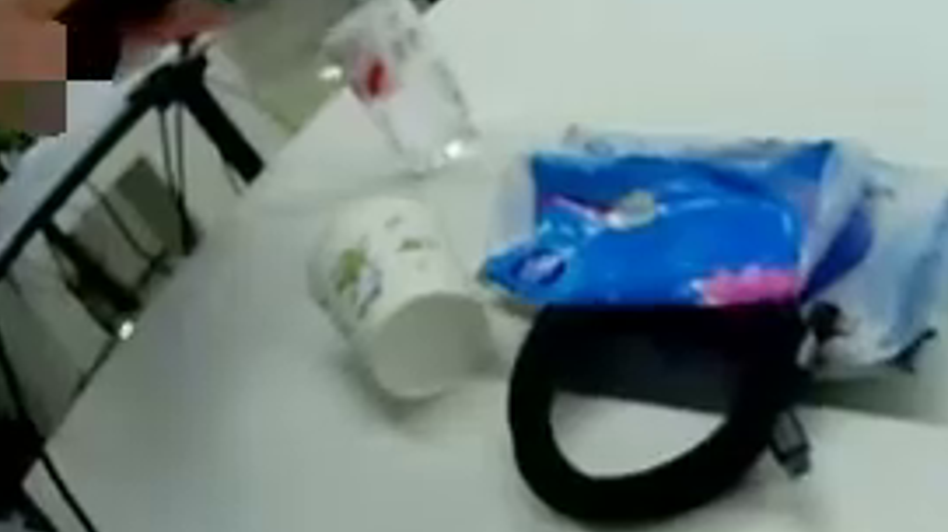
I'm about to grab the white paper cup at column 390, row 285. How wide is it?
A. 2.2 inches
B. 4.3 inches
C. 1.2 inches
A. 2.2 inches
The white paper cup at column 390, row 285 — depth?
A. 23.1 inches
B. 11.7 inches
B. 11.7 inches
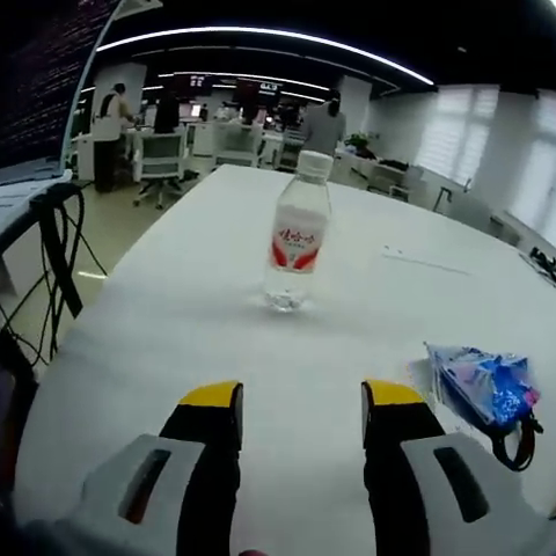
I'm about to grab the bottle at column 302, row 205. How wide is it?
A. 3.9 inches
B. 7.7 inches
C. 2.0 inches
C. 2.0 inches
The bottle at column 302, row 205 — depth?
A. 5.6 inches
B. 8.6 inches
B. 8.6 inches
